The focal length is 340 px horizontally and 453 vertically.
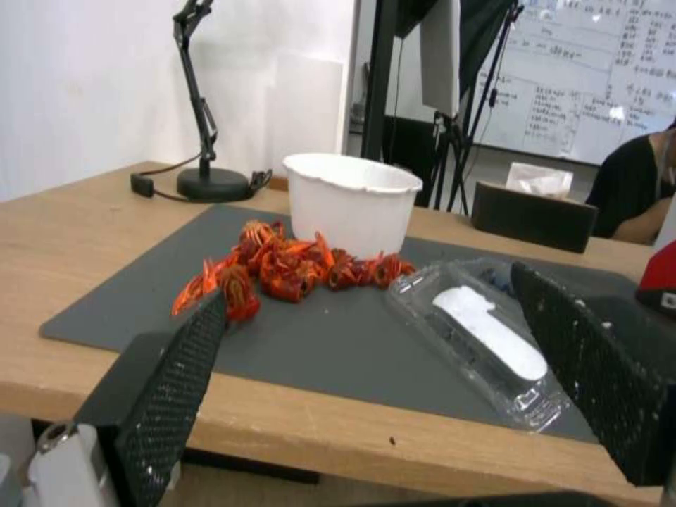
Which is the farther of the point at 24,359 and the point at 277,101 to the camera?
the point at 277,101

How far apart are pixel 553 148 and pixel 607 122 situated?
380 mm

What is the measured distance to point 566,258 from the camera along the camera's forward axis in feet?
2.246

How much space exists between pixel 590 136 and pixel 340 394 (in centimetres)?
291.6

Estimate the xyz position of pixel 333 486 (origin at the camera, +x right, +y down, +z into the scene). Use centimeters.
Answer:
(-0.7, 56.3, 114.0)

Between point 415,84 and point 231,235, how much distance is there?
239.3 cm

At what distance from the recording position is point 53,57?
2.680 feet

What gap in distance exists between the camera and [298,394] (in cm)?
28.0

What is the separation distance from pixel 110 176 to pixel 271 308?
21.51 inches

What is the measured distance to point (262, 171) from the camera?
2.616 feet

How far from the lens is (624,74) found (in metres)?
2.341

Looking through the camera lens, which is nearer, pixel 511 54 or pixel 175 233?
pixel 175 233

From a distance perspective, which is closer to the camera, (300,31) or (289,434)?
(289,434)

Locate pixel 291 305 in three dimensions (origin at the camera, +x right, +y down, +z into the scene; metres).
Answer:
(-0.050, 0.039, 0.387)

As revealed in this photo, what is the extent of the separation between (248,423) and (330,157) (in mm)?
466

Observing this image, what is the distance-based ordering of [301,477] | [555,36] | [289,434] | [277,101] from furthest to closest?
[555,36], [301,477], [277,101], [289,434]

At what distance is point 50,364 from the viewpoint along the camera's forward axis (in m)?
0.271

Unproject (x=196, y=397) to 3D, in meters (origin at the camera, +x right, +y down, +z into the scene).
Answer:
(-0.039, 0.029, 0.096)

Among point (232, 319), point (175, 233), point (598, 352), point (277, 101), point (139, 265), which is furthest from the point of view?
point (277, 101)

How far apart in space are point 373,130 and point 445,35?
20.75 inches

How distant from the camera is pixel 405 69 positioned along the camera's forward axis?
101.41 inches

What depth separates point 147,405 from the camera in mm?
74

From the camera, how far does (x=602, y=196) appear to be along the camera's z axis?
1.662m
